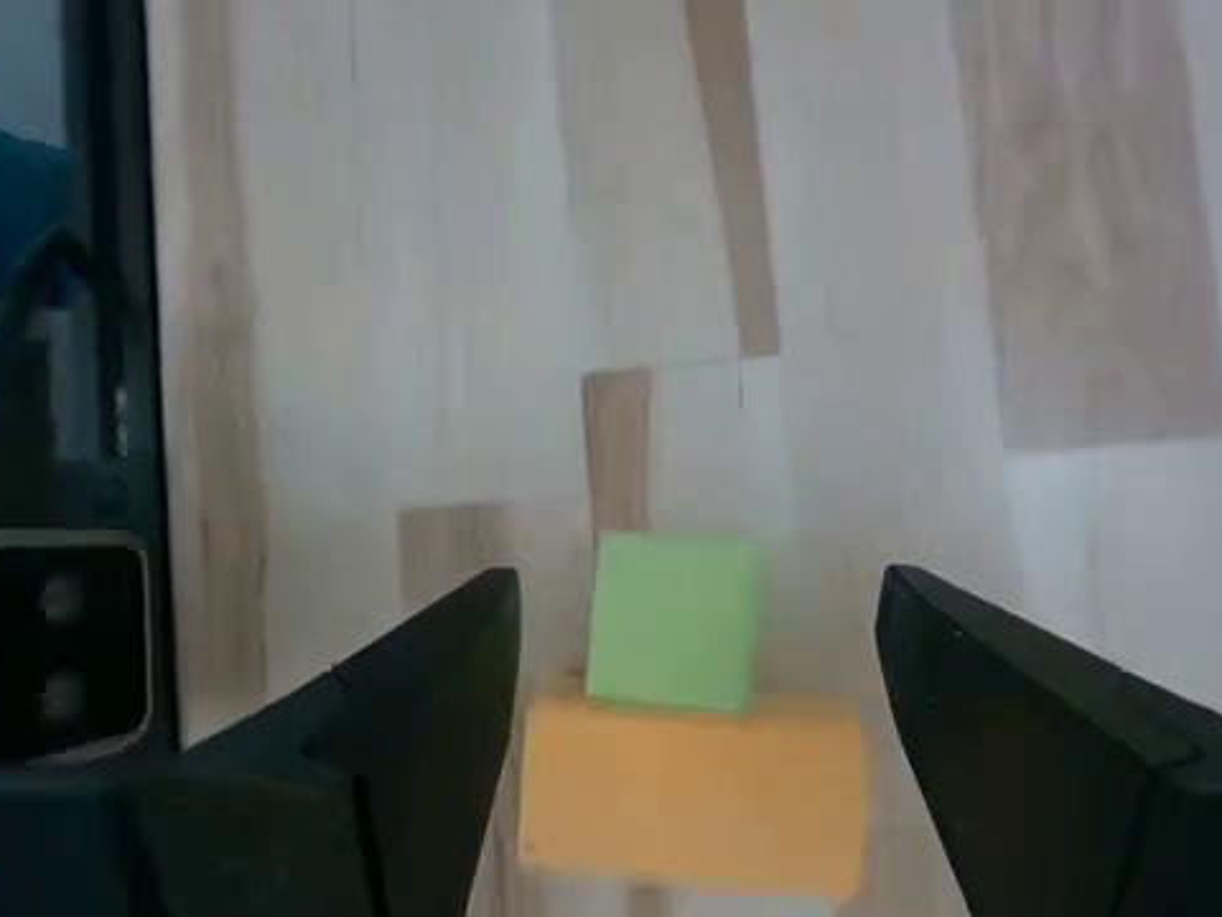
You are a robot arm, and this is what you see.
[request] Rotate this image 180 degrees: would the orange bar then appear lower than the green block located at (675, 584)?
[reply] No.
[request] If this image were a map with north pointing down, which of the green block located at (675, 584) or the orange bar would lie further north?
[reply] The orange bar.
